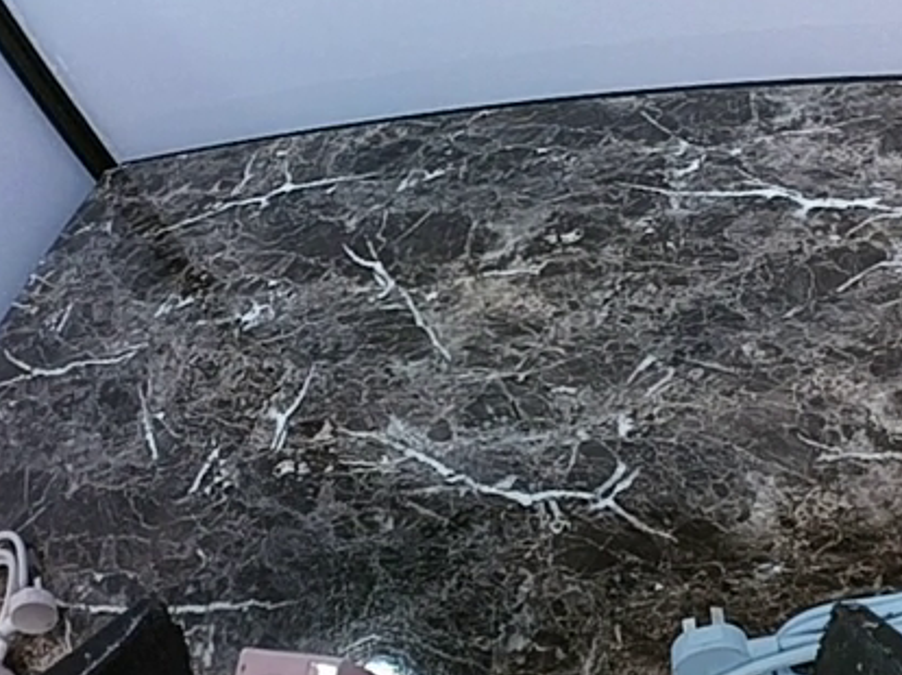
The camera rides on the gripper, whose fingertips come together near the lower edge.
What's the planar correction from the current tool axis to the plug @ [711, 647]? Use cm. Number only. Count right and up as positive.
(9.1, -18.4)
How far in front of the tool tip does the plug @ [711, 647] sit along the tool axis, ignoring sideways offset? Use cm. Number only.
13.2
